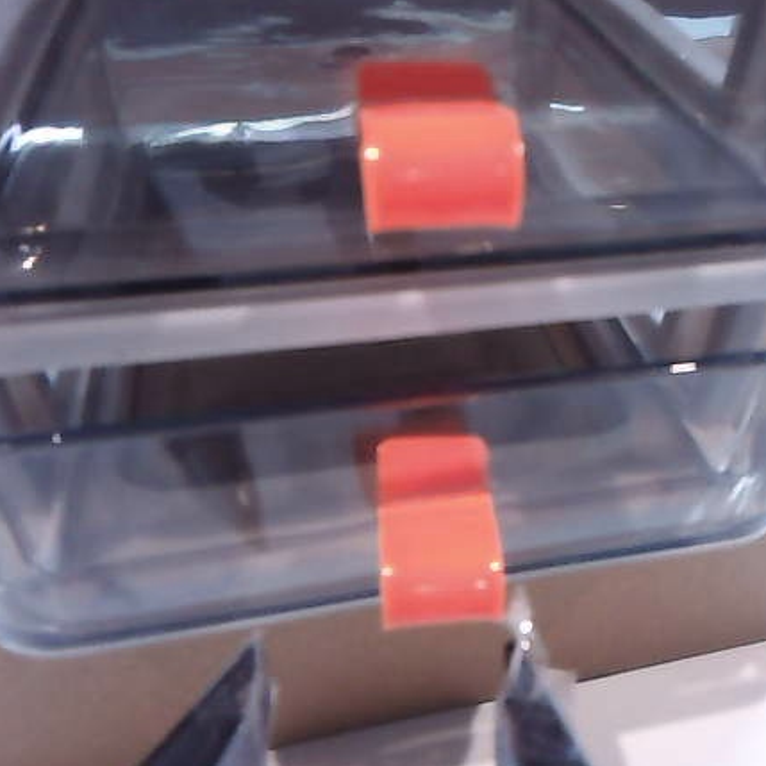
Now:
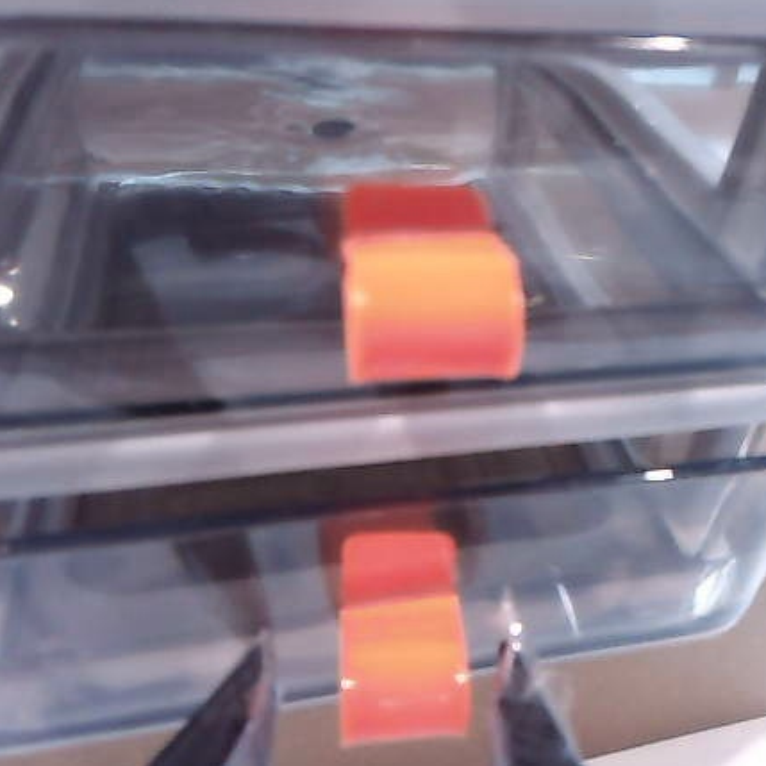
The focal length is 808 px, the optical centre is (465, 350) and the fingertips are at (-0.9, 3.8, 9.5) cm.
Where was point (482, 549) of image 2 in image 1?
[510, 448]
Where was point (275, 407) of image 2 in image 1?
[306, 282]
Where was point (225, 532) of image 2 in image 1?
[267, 424]
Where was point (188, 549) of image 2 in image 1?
[235, 441]
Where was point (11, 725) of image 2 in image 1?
[68, 625]
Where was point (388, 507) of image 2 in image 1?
[418, 400]
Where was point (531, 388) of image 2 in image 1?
[543, 264]
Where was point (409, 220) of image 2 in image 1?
[420, 90]
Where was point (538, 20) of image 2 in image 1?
out of view
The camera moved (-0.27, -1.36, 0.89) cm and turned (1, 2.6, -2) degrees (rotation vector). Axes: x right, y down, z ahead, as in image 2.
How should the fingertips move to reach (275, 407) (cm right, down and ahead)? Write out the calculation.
In image 1: (306, 282)
Lens distortion: small
Without the rotation = (306, 282) rotated by (-1, -2.6, 2) degrees = (270, 289)
Parallax in y = 289 - 407 = -118 px
Pixels from centre = 289 - 350 = -61 px
Depth = (focal length * move down - pixels from centre * move ahead) / parallax = (808 * (-1.36) - (-61) * 0.89) / (-118) = (-1098.88 - (-54.29)) / (-118) = -1044.59 / (-118) = 8.9 cm
Right of the camera = (x - centre x) * depth / focal length = (275 - 465) * 8.9 / 808 = -2.1 cm
Down from the camera = (y - centre y) * depth / focal length = (407 - 350) * 8.9 / 808 = 0.6 cm
From the fingertips = (right, down, depth) - fingertips = (-2.1, 0.6, 8.9) - (-0.9, 3.8, 9.5) = (-1.2, -3.2, -0.6) cm
Between the fingers? no
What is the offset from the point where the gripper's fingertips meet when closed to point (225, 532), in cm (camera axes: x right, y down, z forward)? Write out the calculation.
In image 1: (267, 424)
Lens distortion: small
Without the rotation = (267, 424) rotated by (-1, -2.6, 2) degrees = (225, 432)
Parallax in y = 432 - 532 = -100 px
Pixels from centre = 432 - 350 = 82 px
Depth = (focal length * move down - pixels from centre * move ahead) / parallax = (808 * (-1.36) - 82 * 0.89) / (-100) = (-1098.88 - 72.98) / (-100) = -1171.86 / (-100) = 11.7 cm
Right of the camera = (x - centre x) * depth / focal length = (225 - 465) * 11.7 / 808 = -3.5 cm
Down from the camera = (y - centre y) * depth / focal length = (532 - 350) * 11.7 / 808 = 2.6 cm
From the fingertips = (right, down, depth) - fingertips = (-3.5, 2.6, 11.7) - (-0.9, 3.8, 9.5) = (-2.6, -1.2, 2.2) cm
Between the fingers? no
